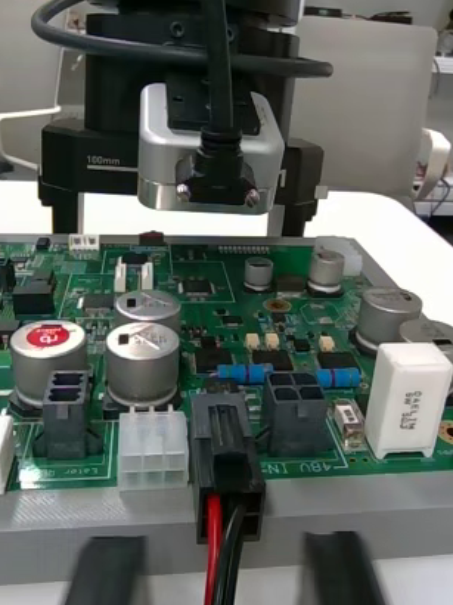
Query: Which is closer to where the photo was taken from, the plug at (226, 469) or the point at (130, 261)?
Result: plug at (226, 469)
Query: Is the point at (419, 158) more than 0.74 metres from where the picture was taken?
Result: Yes
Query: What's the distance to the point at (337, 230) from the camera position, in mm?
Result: 730
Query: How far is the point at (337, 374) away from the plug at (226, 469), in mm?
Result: 55
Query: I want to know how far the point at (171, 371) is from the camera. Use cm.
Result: 14.2
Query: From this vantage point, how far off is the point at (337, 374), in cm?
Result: 15.4
